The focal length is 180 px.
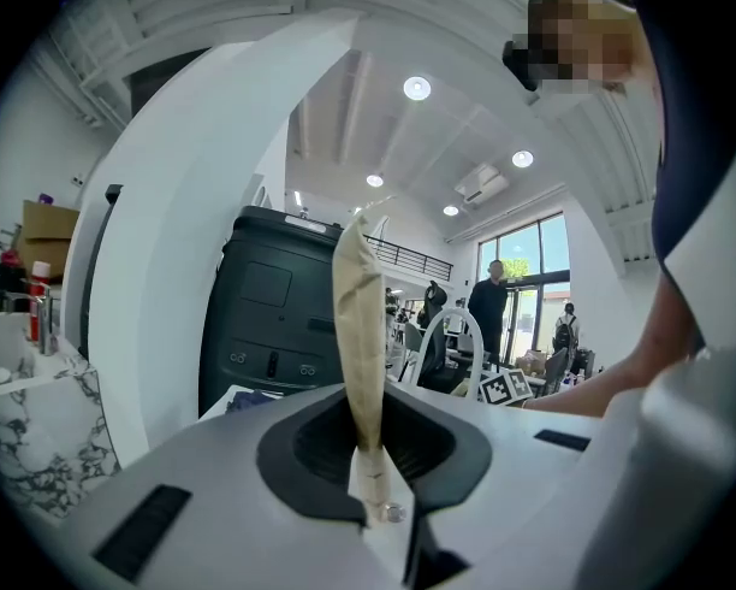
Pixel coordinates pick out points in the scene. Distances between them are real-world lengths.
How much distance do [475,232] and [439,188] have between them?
2.008 m

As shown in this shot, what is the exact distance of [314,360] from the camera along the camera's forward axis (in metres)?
0.572

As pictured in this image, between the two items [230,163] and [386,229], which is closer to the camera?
[230,163]

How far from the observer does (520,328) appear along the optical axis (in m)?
4.144

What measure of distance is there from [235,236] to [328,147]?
609.3cm

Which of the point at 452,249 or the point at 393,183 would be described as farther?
the point at 452,249

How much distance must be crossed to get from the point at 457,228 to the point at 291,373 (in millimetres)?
7191

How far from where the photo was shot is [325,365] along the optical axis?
1.924 ft

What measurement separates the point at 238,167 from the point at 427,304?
124.2cm

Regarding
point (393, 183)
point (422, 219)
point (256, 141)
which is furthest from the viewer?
point (422, 219)

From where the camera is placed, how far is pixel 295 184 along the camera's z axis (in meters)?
5.245

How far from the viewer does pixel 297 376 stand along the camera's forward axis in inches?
21.46

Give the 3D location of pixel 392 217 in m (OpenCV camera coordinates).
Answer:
(0.875, -2.758, 6.131)

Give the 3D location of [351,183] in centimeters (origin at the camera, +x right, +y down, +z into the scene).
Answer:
(-53.9, -372.5, 551.4)

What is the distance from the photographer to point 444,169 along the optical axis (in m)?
4.483

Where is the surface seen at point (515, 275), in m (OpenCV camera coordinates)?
(4.386, -0.597, 4.543)

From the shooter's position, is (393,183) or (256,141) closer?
(256,141)

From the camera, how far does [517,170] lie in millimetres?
3521

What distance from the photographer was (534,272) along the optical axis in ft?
13.003

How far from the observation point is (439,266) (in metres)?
6.708

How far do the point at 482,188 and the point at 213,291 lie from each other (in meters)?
5.932

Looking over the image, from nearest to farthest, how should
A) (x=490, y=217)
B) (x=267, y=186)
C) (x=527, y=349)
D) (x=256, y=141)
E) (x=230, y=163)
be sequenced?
(x=230, y=163), (x=256, y=141), (x=267, y=186), (x=527, y=349), (x=490, y=217)

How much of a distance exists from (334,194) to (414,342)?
18.371ft
